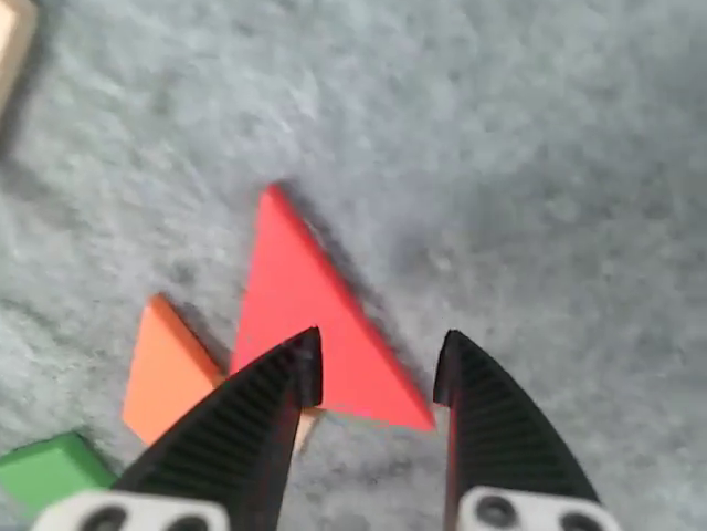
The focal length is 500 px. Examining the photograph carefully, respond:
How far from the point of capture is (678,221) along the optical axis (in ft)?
0.434

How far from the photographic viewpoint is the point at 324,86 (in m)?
0.120

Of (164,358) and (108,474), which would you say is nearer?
(164,358)

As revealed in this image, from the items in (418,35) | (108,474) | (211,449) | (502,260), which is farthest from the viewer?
(108,474)

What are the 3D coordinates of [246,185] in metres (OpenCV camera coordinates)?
(-0.031, -0.022, 0.133)

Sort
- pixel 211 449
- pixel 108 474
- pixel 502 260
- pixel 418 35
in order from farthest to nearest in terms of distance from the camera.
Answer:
1. pixel 108 474
2. pixel 502 260
3. pixel 418 35
4. pixel 211 449

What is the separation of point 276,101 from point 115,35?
0.040 m

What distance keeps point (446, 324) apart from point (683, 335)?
0.228ft

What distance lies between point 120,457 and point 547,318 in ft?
0.512

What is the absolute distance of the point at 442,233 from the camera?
13.7cm

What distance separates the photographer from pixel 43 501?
180mm

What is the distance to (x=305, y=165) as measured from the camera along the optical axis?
12.9 centimetres

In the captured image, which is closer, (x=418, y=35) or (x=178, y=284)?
(x=418, y=35)

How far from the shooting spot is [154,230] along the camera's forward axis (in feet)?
0.461

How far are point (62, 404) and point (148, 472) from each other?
0.117m

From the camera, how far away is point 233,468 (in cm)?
8.4

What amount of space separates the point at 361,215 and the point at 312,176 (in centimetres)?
1.7

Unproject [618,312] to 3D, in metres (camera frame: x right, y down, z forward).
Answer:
(0.074, 0.013, 0.145)

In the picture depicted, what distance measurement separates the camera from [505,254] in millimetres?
139

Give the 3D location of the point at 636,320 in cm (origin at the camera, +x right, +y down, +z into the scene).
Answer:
(8.0, 1.6, 14.6)

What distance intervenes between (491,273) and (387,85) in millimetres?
59

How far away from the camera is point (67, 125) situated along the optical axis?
0.419 ft
